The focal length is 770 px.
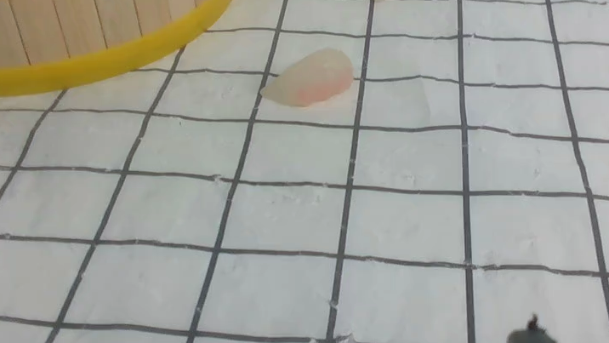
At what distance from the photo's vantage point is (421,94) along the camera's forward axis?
363mm

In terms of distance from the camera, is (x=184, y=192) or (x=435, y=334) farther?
(x=184, y=192)

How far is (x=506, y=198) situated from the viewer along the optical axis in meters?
0.310

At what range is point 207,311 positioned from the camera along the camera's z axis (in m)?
0.276

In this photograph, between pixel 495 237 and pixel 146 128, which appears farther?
pixel 146 128

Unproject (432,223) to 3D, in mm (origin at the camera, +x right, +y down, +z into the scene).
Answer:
(50, 20, 301)

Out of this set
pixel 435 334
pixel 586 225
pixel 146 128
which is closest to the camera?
pixel 435 334

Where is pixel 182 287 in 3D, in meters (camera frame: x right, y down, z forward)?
(-0.045, 0.043, 0.284)

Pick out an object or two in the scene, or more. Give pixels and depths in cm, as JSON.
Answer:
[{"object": "pink dumplings", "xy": [310, 78], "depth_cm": 37.7}, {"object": "steamer", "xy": [12, 26], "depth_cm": 36.1}]

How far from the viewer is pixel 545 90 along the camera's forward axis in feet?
1.181

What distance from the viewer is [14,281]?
11.45 inches

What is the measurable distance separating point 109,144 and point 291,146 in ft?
0.272

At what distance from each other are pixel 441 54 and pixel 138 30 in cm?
15.1

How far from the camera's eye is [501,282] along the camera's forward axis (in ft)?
0.911

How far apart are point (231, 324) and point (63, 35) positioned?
17.8 cm

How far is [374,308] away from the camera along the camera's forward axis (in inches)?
10.73

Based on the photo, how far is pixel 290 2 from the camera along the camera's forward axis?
0.435m

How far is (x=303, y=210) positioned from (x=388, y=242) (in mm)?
38
